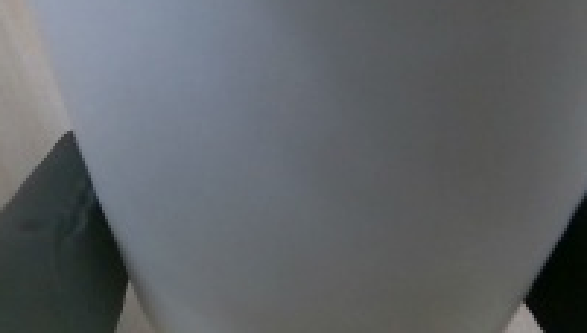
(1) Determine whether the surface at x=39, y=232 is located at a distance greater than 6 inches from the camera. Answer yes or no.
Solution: no
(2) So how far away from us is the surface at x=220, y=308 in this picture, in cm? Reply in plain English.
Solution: The surface at x=220, y=308 lies at roughly 7.1 centimetres from the camera.
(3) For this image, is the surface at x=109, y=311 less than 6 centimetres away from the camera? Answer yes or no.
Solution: no
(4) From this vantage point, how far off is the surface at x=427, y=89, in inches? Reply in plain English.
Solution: The surface at x=427, y=89 appears at a camera distance of 1.9 inches.
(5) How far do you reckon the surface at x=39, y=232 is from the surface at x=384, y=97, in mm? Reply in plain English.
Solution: A straight line from the surface at x=39, y=232 to the surface at x=384, y=97 would be 43 millimetres long.
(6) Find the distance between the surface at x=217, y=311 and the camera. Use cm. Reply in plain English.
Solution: In this image, the depth of the surface at x=217, y=311 is roughly 7.2 centimetres.
